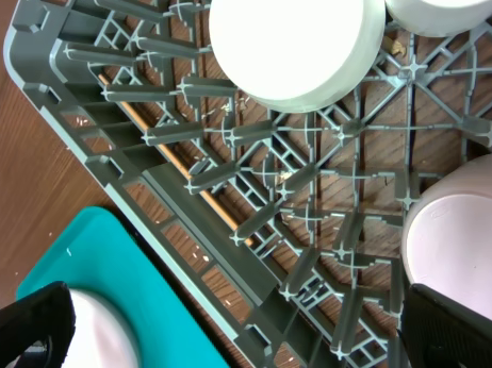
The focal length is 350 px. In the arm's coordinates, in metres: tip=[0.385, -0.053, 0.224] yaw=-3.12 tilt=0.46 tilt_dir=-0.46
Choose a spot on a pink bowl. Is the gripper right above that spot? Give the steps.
Pink bowl: at (491, 249)
Where the gripper would land: (344, 163)
Offset right in the image: about 0.088 m
Offset up in the image: about -0.022 m
Image right, in the arm's axes = (cos(yaw), sin(yaw)) = (cos(-3.12), sin(-3.12)) = (-1.000, -0.022)
Image up, in the arm's axes = (-sin(yaw), cos(yaw)) = (0.022, -1.000)
Move = offset right * image right + offset up * image up = 0.088 * (-1.000, -0.022) + (-0.022) * (0.022, -1.000) = (-0.088, 0.020) m
Goal = tip + move = (0.385, -0.053) + (-0.088, 0.020) = (0.297, -0.033) m
Distance to move = sqrt((-0.088)^2 + 0.020^2) = 0.090 m
Lined up (within 0.02 m)? 0.090 >= 0.02, so no
